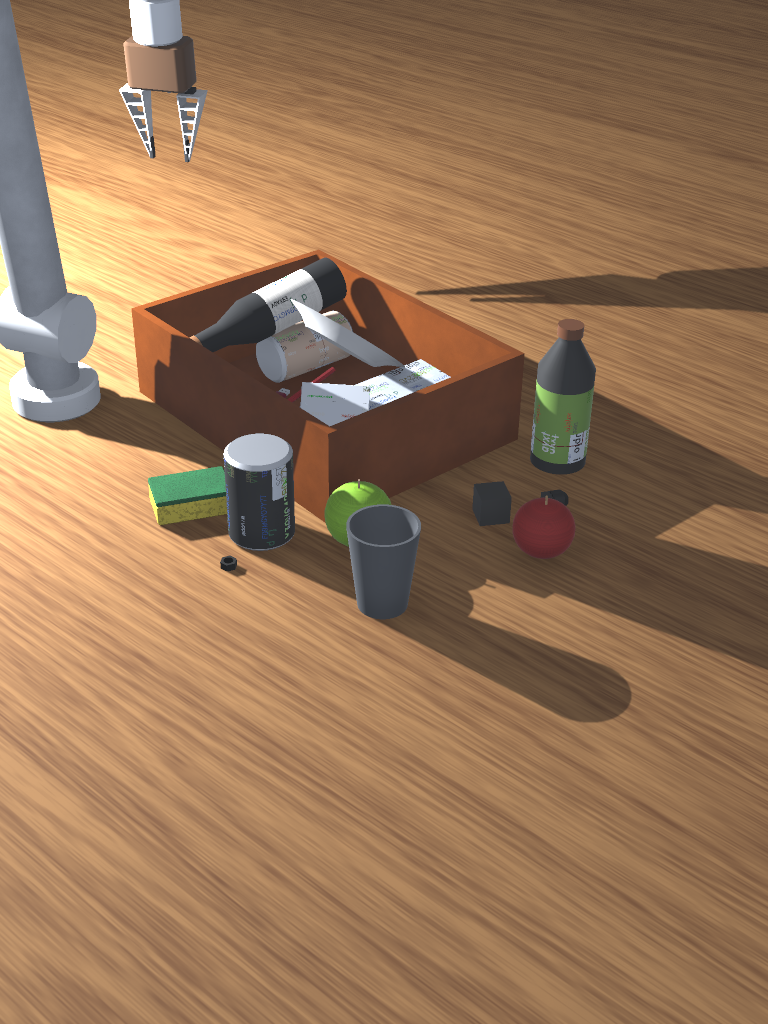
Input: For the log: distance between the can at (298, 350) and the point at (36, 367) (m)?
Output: ~0.3m
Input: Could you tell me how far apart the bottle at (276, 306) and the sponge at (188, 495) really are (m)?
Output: ~0.3m
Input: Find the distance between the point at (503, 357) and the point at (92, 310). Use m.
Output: ~0.5m
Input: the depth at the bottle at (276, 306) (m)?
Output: ~1.7m
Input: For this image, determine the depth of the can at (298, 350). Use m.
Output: ~1.8m
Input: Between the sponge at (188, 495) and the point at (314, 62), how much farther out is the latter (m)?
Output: ~1.5m
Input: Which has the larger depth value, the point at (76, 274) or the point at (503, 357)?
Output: The point at (76, 274)
